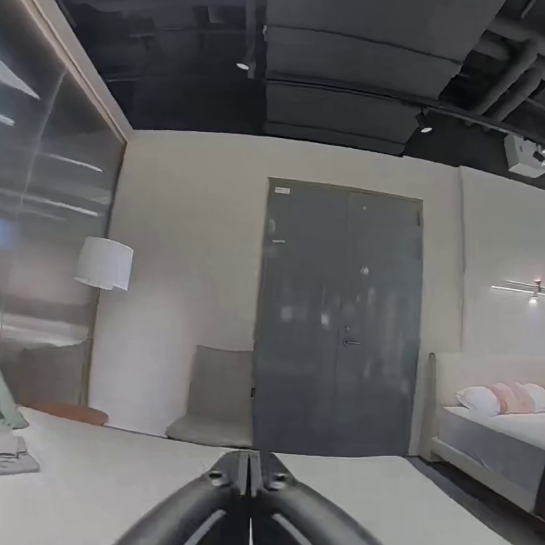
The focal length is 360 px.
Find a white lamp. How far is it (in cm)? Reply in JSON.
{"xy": [103, 266], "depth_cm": 214.5}
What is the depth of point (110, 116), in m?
2.609
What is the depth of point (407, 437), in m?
2.814
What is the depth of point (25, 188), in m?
1.756
